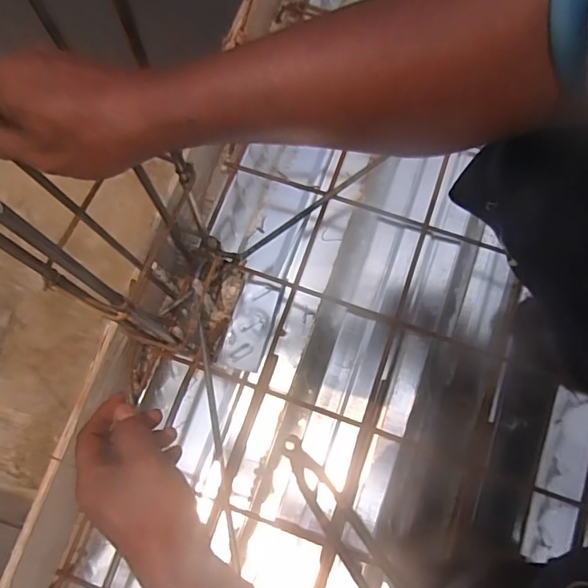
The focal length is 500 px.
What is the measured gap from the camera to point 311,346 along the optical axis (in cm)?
74.6

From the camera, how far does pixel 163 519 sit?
313 mm

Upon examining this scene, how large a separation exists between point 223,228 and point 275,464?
35.8 cm

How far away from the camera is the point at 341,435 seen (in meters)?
0.67

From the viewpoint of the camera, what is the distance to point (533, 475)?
0.68 metres

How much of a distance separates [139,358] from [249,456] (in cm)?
21.6

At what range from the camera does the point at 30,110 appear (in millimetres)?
265

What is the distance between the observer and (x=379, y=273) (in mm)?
734

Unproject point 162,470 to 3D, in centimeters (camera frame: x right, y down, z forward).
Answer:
(-8.7, 11.6, 33.0)

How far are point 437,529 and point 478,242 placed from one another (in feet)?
1.29

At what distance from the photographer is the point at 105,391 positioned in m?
0.65

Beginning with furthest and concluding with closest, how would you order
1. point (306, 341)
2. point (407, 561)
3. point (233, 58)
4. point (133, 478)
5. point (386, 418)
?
point (306, 341) > point (386, 418) > point (407, 561) > point (133, 478) > point (233, 58)

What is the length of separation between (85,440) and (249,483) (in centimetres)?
38.6

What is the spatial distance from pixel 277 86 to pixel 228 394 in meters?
0.54

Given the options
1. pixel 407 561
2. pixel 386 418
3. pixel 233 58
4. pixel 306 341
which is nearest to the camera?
pixel 233 58

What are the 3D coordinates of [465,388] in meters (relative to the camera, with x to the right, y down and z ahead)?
(0.244, 0.135, 0.717)

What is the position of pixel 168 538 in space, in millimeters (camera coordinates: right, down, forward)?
(-78, 151, 309)

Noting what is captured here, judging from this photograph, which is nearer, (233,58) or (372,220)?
(233,58)

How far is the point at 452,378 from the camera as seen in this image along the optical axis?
0.72 m

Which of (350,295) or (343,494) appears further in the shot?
(350,295)

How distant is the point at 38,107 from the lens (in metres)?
0.26

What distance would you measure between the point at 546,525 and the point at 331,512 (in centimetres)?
28.6

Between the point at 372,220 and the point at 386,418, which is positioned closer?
the point at 386,418
